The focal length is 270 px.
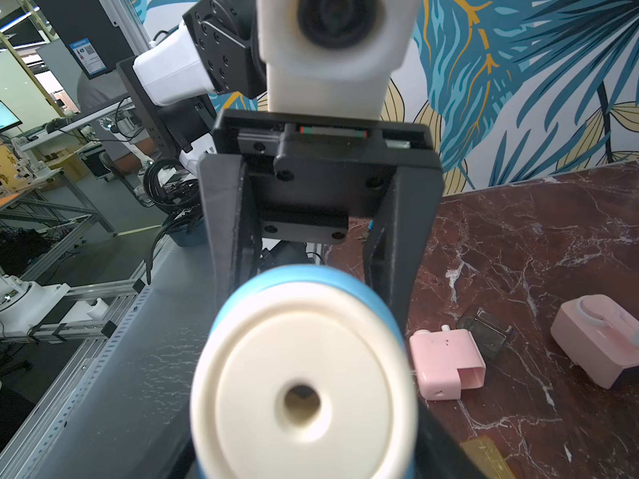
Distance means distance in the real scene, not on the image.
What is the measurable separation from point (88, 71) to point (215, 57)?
2.448 feet

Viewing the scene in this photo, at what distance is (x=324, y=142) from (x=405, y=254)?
0.054 m

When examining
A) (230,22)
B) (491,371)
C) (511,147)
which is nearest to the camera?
(230,22)

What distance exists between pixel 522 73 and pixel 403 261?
2.166 feet

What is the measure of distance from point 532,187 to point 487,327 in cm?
35.3

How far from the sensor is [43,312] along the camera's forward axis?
0.700m

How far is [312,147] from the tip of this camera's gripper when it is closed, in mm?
87

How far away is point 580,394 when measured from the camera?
34.2 centimetres

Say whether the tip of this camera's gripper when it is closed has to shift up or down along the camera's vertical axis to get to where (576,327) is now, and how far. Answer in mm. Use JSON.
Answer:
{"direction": "down", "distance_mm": 46}

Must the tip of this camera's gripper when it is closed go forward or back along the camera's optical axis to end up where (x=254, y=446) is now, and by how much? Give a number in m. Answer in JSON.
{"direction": "back", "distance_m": 0.042}

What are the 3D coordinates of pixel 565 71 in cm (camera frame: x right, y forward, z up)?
(47.5, 55.3, 30.4)

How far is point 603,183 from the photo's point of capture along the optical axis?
1.835ft

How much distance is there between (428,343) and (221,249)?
13.72 inches

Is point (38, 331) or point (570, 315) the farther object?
point (38, 331)

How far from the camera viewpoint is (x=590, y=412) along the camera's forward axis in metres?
0.329

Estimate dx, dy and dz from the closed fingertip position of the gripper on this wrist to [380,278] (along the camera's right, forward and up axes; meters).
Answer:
(0.031, 0.018, 0.035)

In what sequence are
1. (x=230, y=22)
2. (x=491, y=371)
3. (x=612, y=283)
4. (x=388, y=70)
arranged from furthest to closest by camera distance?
1. (x=612, y=283)
2. (x=491, y=371)
3. (x=230, y=22)
4. (x=388, y=70)

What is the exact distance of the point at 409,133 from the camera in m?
0.123

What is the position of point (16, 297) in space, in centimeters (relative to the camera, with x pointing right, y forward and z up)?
(-81.0, 66.4, -14.6)

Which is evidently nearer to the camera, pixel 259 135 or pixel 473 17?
pixel 259 135

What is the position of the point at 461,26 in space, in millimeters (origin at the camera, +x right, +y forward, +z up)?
(260, 511, 367)

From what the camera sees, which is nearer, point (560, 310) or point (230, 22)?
point (230, 22)

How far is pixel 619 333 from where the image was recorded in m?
0.312

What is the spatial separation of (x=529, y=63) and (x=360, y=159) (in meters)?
0.649

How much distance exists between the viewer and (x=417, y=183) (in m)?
0.110

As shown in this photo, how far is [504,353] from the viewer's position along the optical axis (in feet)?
1.288

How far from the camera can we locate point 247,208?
11.5 centimetres
